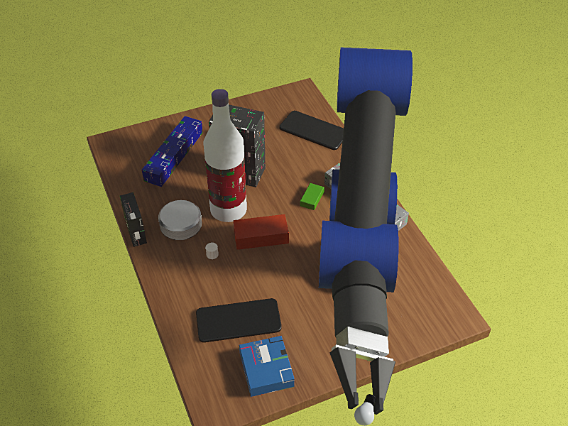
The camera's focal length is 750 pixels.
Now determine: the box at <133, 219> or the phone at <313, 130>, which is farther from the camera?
Probably the phone.
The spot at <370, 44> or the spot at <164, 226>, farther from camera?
It would be the spot at <370, 44>.
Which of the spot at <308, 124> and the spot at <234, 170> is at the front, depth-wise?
Going with the spot at <234, 170>.
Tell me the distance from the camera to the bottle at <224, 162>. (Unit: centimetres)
It's about 141 centimetres away.
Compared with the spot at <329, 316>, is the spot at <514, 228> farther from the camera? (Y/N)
Y
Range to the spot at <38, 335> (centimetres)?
Approximately 243 centimetres.
